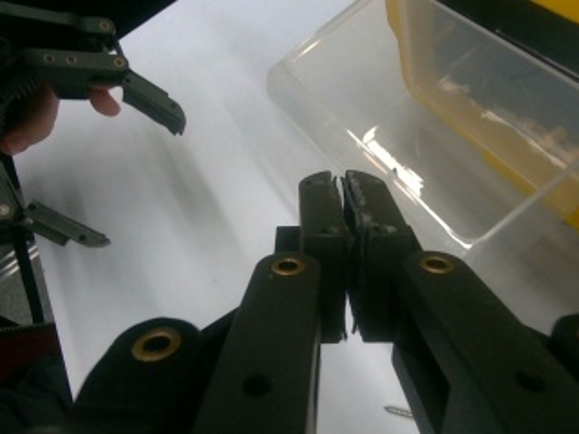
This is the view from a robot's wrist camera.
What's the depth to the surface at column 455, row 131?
The camera is 24.8 cm from the surface at column 455, row 131.
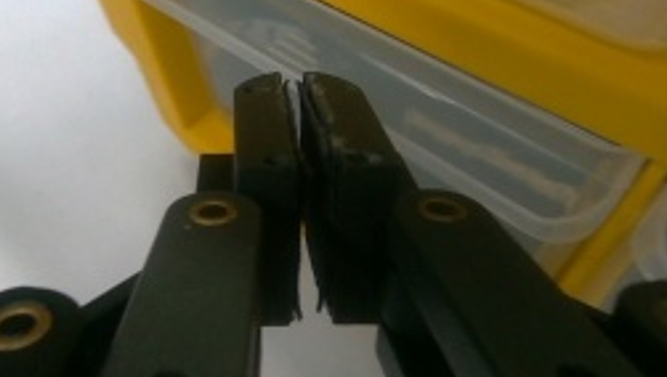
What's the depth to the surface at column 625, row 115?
The camera is 8.3 cm from the surface at column 625, row 115.
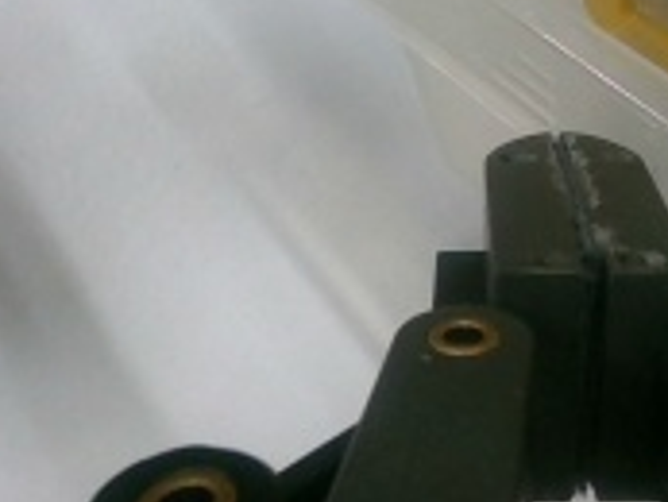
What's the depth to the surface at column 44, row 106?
The camera is 28.5 cm from the surface at column 44, row 106.
